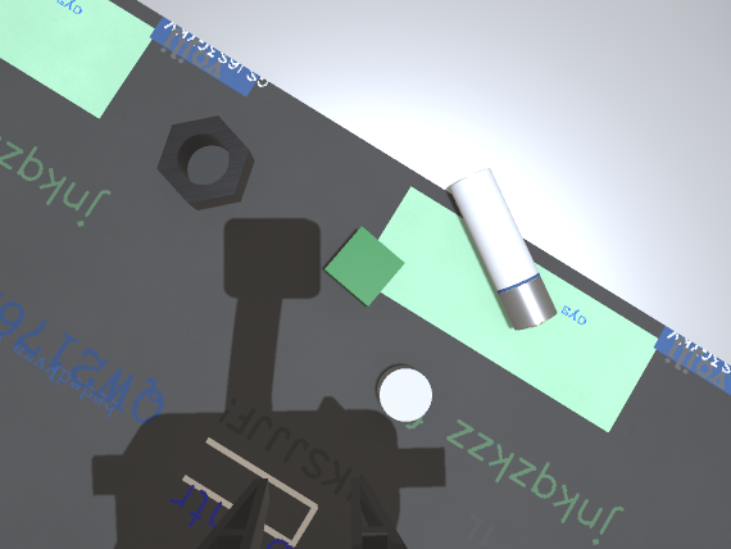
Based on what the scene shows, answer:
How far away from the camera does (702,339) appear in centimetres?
26.3

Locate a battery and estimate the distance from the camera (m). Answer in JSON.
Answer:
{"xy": [503, 250], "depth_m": 0.242}

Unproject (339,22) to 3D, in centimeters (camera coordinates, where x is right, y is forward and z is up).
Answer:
(-1.1, 26.3, 10.9)

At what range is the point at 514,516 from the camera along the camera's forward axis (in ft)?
0.832

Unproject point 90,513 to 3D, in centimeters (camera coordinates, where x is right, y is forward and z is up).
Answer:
(-11.2, 24.5, -9.7)

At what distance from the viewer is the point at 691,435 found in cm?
26.0

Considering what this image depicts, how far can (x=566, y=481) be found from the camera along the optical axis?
25.6 cm

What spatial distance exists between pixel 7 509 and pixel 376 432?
153 millimetres

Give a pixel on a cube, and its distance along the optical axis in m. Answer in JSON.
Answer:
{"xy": [364, 267], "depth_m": 0.235}

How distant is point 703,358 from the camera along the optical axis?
26.2 centimetres

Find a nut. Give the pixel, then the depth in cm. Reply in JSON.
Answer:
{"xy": [194, 141], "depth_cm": 24.6}

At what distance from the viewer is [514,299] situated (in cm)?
24.3

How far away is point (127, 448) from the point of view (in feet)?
0.810

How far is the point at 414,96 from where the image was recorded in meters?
0.263

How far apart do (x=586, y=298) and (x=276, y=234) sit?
13.5 centimetres

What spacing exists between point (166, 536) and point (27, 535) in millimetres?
55

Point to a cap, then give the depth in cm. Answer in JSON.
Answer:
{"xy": [404, 393], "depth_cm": 24.0}
